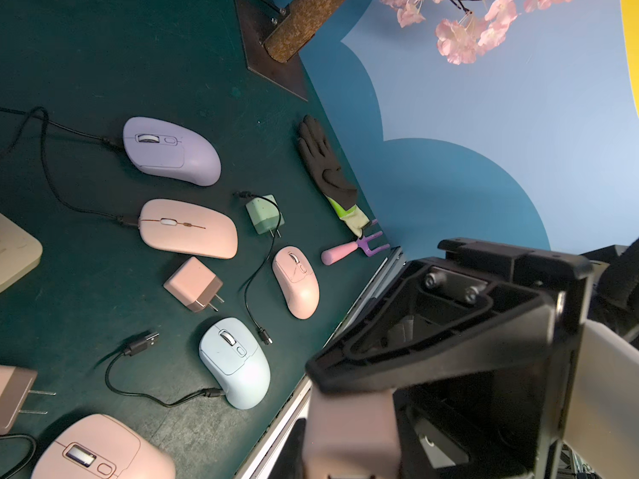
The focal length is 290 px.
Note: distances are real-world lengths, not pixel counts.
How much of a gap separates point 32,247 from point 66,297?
0.164 feet

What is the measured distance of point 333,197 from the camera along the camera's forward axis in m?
0.572

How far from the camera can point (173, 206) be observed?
34.4 cm

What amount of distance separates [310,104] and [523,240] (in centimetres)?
55.0

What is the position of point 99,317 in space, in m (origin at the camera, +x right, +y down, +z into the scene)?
(-0.202, 0.069, 0.284)

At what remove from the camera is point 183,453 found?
0.974 ft

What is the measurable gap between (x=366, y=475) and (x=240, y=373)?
0.281 m

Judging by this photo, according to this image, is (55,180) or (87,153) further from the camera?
(87,153)

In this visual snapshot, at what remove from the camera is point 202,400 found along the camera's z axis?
1.060ft

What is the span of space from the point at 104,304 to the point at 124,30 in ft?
0.995

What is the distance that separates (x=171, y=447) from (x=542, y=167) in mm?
726

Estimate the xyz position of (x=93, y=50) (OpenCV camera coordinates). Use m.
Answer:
(-0.240, -0.189, 0.350)

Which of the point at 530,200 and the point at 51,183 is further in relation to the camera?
the point at 530,200

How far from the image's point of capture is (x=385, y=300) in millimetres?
119

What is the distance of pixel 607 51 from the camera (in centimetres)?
44.0

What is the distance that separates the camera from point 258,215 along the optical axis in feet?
1.383

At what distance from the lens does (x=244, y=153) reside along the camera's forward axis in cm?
46.0

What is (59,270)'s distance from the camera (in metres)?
0.275

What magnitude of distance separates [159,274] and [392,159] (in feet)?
1.774

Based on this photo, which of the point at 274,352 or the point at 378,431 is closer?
the point at 378,431

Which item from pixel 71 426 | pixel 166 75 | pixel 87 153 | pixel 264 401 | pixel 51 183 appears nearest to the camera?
pixel 71 426

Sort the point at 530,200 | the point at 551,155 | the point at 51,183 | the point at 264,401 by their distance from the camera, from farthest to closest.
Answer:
1. the point at 530,200
2. the point at 551,155
3. the point at 264,401
4. the point at 51,183

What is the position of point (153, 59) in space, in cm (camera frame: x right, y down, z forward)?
(-20.3, -20.8, 39.6)
